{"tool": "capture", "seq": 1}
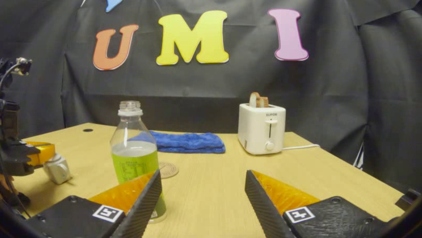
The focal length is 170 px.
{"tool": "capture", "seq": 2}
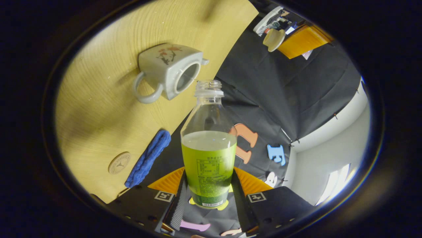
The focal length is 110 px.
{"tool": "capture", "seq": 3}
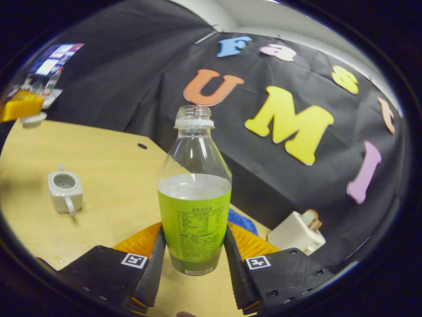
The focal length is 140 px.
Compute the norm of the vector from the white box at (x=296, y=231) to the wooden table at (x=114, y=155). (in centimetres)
64.3 cm
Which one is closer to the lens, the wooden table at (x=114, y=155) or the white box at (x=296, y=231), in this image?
the white box
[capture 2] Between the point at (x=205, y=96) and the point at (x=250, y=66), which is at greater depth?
the point at (x=250, y=66)
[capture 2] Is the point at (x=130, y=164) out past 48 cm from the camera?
no
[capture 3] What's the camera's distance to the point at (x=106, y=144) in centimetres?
44.2 cm
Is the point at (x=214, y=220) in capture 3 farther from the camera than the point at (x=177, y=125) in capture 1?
no
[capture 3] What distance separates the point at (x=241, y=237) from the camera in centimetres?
10.0 cm
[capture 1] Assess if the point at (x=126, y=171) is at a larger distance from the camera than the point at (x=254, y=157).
no
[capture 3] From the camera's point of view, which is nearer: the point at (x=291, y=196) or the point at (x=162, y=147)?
the point at (x=291, y=196)
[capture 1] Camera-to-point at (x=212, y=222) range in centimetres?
22.3 cm
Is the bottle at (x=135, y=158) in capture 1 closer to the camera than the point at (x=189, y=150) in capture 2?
no
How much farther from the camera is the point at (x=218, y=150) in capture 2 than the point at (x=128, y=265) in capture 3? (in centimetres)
5.2 cm
